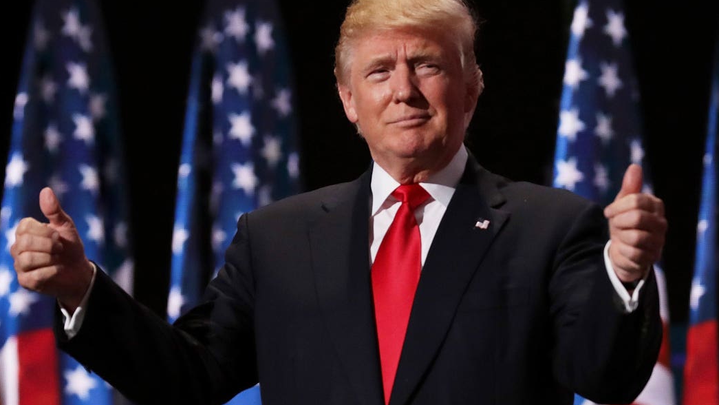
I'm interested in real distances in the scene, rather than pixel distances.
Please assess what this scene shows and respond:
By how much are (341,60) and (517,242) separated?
0.72 metres

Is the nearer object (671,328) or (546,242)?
(546,242)

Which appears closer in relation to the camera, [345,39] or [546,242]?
[546,242]

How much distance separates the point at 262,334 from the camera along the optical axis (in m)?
3.10

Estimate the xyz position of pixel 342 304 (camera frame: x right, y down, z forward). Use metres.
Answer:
(-0.03, 0.16, 2.96)

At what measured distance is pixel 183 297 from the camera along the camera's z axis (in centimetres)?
803

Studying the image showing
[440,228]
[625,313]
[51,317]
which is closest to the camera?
[625,313]

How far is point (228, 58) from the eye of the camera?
8593 millimetres

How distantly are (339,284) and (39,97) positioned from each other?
5494 mm

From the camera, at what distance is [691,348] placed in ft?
27.0

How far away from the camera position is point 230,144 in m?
8.43

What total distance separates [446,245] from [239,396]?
5.10m

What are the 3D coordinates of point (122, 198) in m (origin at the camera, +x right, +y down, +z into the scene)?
(-1.03, -0.02, 8.28)

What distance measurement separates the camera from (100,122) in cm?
835

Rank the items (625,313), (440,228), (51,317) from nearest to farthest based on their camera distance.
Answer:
(625,313)
(440,228)
(51,317)

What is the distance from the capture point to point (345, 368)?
2.86 m

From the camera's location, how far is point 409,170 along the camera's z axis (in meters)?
3.27

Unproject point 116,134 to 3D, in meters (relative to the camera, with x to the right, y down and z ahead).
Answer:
(-1.06, -0.30, 8.33)

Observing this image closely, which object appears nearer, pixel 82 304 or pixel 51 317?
pixel 82 304

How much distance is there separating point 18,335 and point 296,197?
14.9ft

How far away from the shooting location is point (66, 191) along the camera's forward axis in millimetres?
8175

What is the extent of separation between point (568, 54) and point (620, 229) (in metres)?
6.17

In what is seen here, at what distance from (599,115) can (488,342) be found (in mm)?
5734
